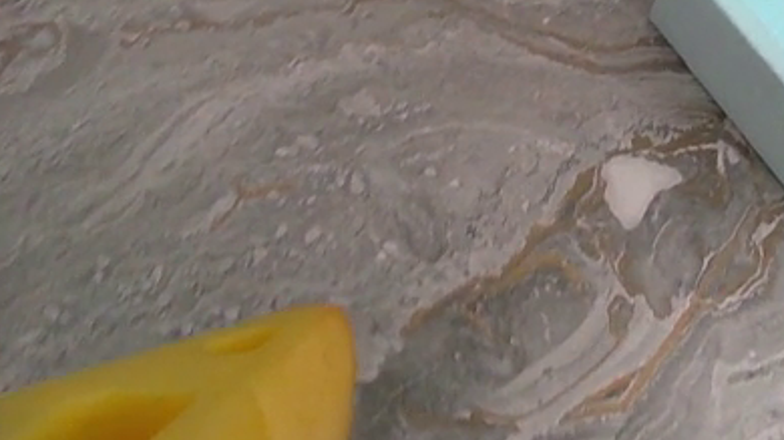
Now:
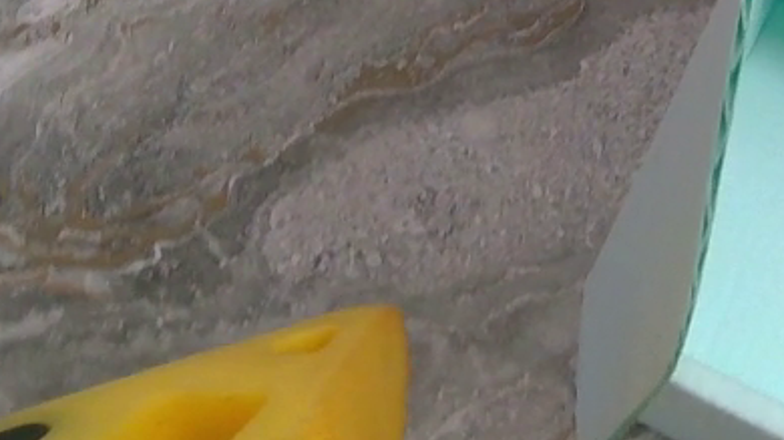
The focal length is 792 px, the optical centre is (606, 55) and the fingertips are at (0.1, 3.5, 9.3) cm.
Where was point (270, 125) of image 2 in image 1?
out of view
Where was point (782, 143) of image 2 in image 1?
out of view
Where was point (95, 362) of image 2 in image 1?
out of view
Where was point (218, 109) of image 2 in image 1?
out of view
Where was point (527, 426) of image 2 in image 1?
[603, 28]
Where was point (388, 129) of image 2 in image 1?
out of view
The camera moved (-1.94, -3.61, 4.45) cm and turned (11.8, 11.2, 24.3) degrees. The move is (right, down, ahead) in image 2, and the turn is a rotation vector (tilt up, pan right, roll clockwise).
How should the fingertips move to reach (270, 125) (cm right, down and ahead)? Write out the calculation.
In image 1: out of view, so can't triangulate
Depth by eye ~ 21.9 cm
Right of the camera = (x - centre x) * depth / focal length = (270 - 606) * 21.9 / 792 = -9.3 cm
Down from the camera = (y - centre y) * depth / focal length = (125 - 55) * 21.9 / 792 = 1.9 cm
Offset = (right, down, depth) - fingertips = (-9.3, 1.9, 21.9) - (0.1, 3.5, 9.3) = (-9.4, -1.6, 12.6) cm
Would closing now pinch that exact spot? no
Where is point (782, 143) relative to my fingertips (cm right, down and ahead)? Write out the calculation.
In image 1: out of view, so can't triangulate
Depth by eye ~ 23.4 cm
Right of the camera = (x - centre x) * depth / focal length = (782 - 606) * 23.4 / 792 = 5.2 cm
Down from the camera = (y - centre y) * depth / focal length = (143 - 55) * 23.4 / 792 = 2.6 cm
Offset = (right, down, depth) - fingertips = (5.2, 2.6, 23.4) - (0.1, 3.5, 9.3) = (5.1, -0.9, 14.1) cm
Would closing now pinch that exact spot? no
